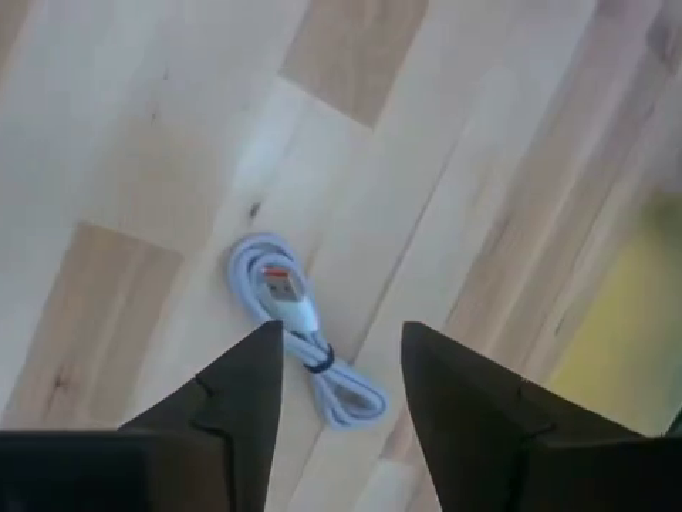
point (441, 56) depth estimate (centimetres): 19.8
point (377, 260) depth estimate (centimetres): 21.0
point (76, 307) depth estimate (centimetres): 15.1
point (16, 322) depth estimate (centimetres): 14.2
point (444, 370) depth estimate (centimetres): 8.3
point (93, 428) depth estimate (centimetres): 16.4
